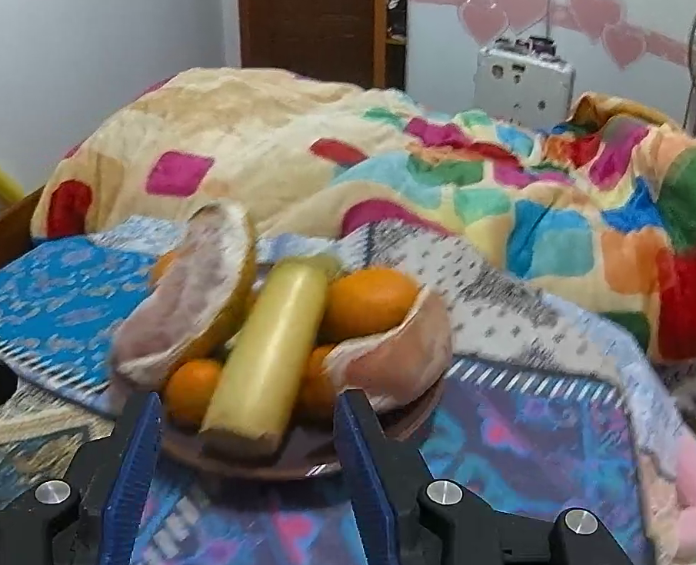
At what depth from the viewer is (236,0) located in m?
2.378

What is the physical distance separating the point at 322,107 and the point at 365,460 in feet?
2.937

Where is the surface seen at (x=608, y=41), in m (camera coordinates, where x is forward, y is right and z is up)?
(1.606, 1.161, 0.982)

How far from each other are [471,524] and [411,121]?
3.095ft

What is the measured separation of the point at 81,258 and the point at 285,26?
8.258 ft

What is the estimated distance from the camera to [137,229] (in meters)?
0.516

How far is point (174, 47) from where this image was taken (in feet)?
6.680

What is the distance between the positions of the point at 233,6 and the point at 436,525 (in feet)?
9.615

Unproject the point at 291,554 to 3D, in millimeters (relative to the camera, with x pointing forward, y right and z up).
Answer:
(179, -19, -116)

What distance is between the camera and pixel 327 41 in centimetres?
242.4

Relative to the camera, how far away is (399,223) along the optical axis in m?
0.485

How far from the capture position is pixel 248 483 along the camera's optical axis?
0.209 meters

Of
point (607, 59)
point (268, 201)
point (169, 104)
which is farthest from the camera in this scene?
point (607, 59)

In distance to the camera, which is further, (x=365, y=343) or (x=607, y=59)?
(x=607, y=59)

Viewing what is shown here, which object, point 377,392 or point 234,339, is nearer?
point 377,392

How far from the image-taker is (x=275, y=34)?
2.469 meters

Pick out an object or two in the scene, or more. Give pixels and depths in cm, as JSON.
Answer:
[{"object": "dark brown plate", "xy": [312, 462], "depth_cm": 20.4}, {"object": "long yellow fruit", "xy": [271, 346], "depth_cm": 21.4}]

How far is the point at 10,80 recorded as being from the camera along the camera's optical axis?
1.113 metres
